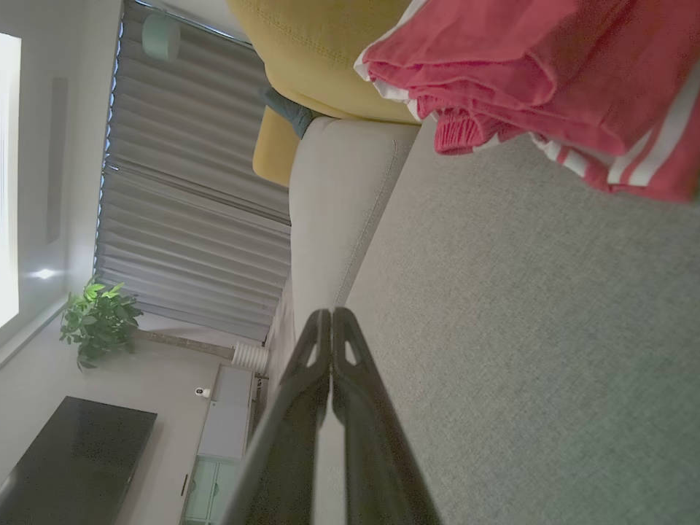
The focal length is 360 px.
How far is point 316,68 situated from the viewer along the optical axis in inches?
21.50

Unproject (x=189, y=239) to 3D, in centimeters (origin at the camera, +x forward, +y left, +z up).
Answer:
(387.0, 175.9, 25.3)

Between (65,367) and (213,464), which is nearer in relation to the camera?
(213,464)

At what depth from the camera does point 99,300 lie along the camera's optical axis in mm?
3264

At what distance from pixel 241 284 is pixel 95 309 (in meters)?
1.494

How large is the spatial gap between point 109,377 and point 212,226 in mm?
1787

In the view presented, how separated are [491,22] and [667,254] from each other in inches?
4.38

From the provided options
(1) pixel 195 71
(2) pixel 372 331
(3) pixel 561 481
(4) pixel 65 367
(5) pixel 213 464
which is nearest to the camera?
(3) pixel 561 481

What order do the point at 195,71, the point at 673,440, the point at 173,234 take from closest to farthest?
the point at 673,440
the point at 195,71
the point at 173,234

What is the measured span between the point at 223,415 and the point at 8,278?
2.107m

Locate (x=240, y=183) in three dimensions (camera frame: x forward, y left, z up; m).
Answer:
(3.748, 1.138, 0.821)

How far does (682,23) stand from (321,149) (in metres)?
1.353

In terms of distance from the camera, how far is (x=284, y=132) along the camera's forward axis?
2699 millimetres

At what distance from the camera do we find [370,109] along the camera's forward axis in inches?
28.58

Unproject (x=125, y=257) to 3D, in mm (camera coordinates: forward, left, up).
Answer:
(3823, 2488, 65)

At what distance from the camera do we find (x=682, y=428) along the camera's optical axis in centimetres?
11.5

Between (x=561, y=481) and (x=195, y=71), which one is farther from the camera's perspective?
(x=195, y=71)

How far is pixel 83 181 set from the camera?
3457 mm

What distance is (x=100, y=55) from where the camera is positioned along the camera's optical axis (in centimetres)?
312.8

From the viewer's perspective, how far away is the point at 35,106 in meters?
2.704

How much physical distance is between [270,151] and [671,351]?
289.5 centimetres

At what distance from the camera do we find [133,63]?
3.235 meters

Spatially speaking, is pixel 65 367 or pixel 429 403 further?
pixel 65 367
